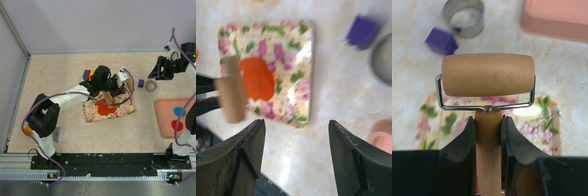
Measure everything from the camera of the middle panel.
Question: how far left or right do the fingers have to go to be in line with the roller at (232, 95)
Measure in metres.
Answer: left: 0.080 m

